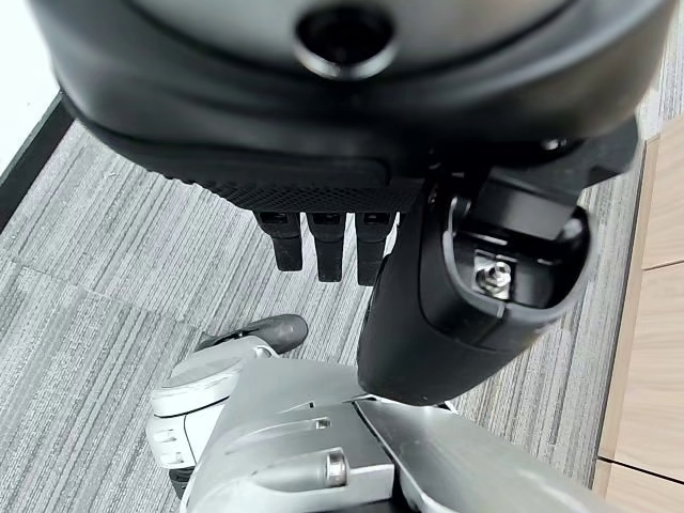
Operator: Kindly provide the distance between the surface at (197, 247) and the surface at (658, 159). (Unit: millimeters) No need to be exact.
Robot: approximately 1012mm
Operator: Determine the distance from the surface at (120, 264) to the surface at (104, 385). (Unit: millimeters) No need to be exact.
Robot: approximately 176mm
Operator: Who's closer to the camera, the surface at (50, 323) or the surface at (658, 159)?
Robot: the surface at (50, 323)
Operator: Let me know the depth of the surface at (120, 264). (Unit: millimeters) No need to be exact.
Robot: approximately 496mm
